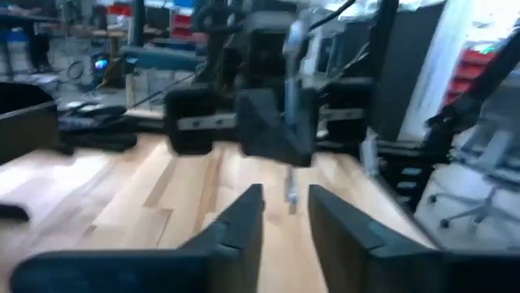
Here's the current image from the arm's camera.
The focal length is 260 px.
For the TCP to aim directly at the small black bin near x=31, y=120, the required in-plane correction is 21 centimeters left and 0 centimeters up.
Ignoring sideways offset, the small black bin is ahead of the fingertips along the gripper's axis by 12 centimeters.
